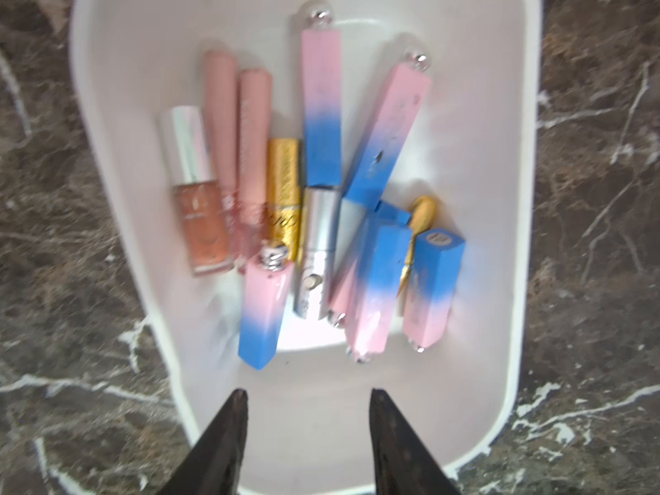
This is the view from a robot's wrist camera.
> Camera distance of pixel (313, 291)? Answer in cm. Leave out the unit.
16.5
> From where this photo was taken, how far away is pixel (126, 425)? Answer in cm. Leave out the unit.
19.8
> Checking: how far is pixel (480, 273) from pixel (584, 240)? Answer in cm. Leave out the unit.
11.6
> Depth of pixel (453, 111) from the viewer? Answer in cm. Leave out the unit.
14.9
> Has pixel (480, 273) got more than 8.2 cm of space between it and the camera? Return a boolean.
True
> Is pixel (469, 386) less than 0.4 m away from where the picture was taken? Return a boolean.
True
